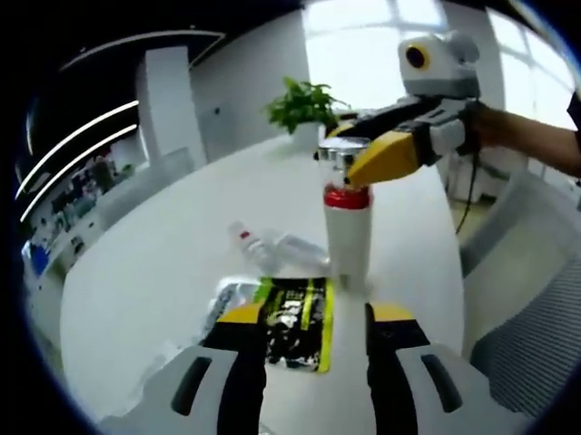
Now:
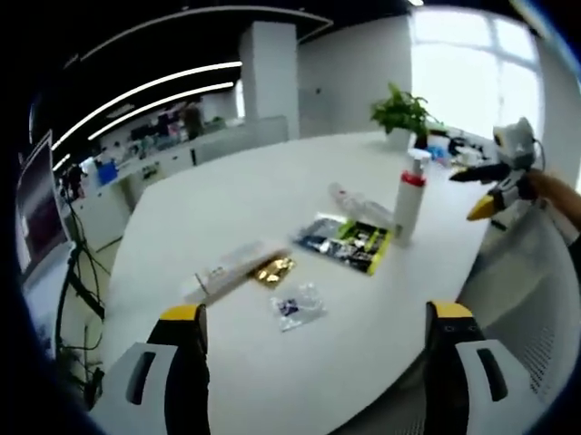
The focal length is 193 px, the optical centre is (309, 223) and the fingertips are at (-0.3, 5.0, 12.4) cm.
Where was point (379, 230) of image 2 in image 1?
[313, 283]
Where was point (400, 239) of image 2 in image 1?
[351, 289]
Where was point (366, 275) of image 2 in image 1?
[318, 374]
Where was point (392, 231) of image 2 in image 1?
[334, 279]
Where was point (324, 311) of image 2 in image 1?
out of view
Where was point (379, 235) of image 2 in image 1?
[317, 291]
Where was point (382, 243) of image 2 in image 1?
[325, 306]
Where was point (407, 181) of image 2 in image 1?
[339, 205]
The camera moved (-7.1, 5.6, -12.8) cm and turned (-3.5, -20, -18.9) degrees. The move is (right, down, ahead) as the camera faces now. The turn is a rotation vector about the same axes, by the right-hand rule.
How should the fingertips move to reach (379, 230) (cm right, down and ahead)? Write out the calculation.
Match in image 1: (313, 283)
Lens distortion: small
Corrected for the turn = (313, 283) rotated by (3.5, 20, 18.9) degrees = (363, 282)
Disparity in y = 282 - 230 = 52 px
Pixels from centre = 282 - 223 = 59 px
Depth = (focal length * move down - pixels from centre * move ahead) / disparity = (193 * 5.6 - 59 * (-12.8)) / 52 = (1080.8 - (-755.2)) / 52 = 1836 / 52 = 35.3 cm
Right of the camera ≈ 13.3 cm
Down from the camera ≈ 1.4 cm
Offset = (right, down, depth) - fingertips = (13.3, 1.4, 35.3) - (-0.3, 5.0, 12.4) = (13.6, -3.6, 22.9) cm
Would the fingertips close on that exact spot? no
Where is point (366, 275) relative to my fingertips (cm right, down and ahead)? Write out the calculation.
Match in image 1: (318, 374)
Lens distortion: too large to triangulate
Depth ≈ 27.2 cm
Right of the camera ≈ 8.5 cm
Down from the camera ≈ 7.7 cm
Offset = (right, down, depth) - fingertips = (8.5, 7.7, 27.2) - (-0.3, 5.0, 12.4) = (8.8, 2.7, 14.8) cm
Would the fingertips close on that exact spot? no
